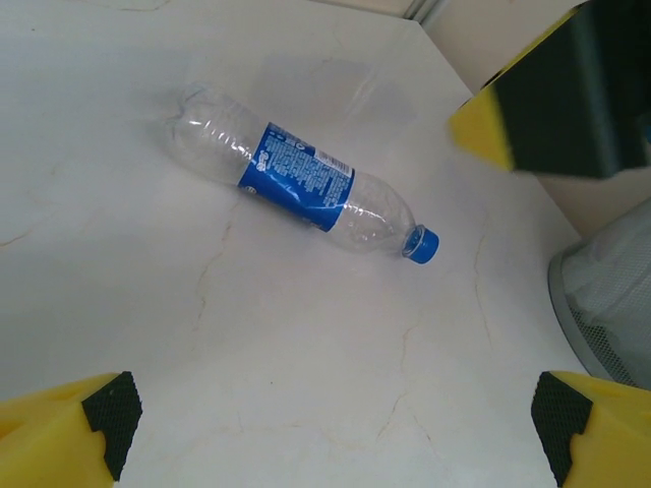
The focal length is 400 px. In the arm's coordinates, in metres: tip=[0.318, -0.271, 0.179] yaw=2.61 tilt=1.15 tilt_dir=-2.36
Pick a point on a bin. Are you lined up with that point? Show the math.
Bin: pixel (610, 290)
Where the gripper would land, going straight down: (183, 469)
Gap right in the picture ~ 0.392 m
Gap up in the picture ~ 0.178 m
Picture right, in the arm's axes = (cos(yaw), sin(yaw)) = (cos(2.61), sin(2.61)) = (-0.862, 0.507)
Picture up, in the arm's axes = (-sin(yaw), cos(yaw)) = (-0.507, -0.862)
Move = gap right * picture right + gap up * picture up = 0.392 * (-0.862, 0.507) + 0.178 * (-0.507, -0.862) = (-0.428, 0.045) m
Goal = tip + move = (0.318, -0.271) + (-0.428, 0.045) = (-0.110, -0.226) m
Distance to move = sqrt((-0.428)**2 + 0.045**2) = 0.430 m
Lined up (within 0.02 m)? 0.430 >= 0.02, so no
